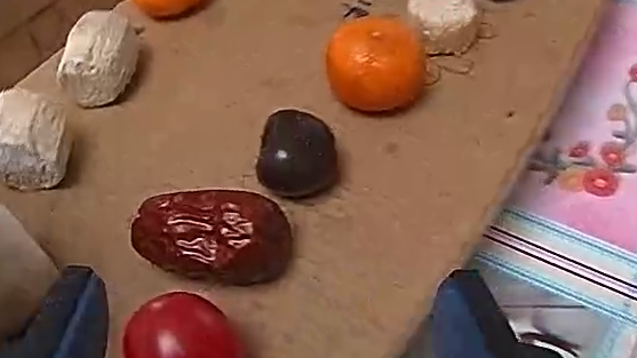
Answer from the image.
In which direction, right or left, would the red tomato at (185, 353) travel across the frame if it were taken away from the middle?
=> Left.
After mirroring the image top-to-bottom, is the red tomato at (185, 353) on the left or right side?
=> Left.
